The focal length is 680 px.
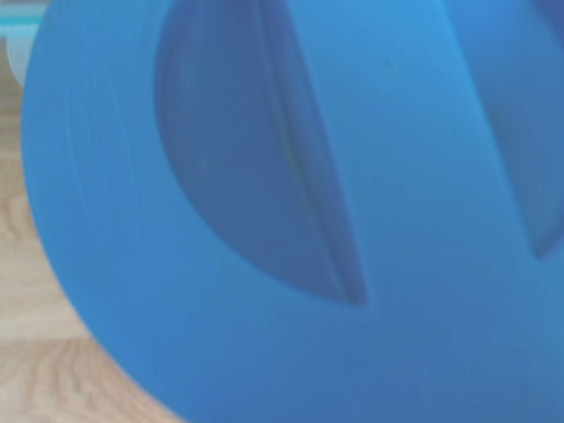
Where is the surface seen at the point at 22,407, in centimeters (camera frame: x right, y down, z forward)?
(-12.6, 9.6, 33.5)

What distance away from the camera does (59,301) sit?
0.348 metres

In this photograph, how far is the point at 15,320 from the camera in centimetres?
34.5

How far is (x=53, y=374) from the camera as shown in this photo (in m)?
0.339

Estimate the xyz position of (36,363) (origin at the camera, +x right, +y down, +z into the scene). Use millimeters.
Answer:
(-122, 75, 340)

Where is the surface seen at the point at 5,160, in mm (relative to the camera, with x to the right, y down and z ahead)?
(-149, -27, 365)

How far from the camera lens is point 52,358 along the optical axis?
341 mm

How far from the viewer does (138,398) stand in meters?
0.339

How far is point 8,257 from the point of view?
1.156ft

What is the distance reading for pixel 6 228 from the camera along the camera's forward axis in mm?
356

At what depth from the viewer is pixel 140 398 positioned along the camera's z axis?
1.111 ft

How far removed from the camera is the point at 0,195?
0.360 m
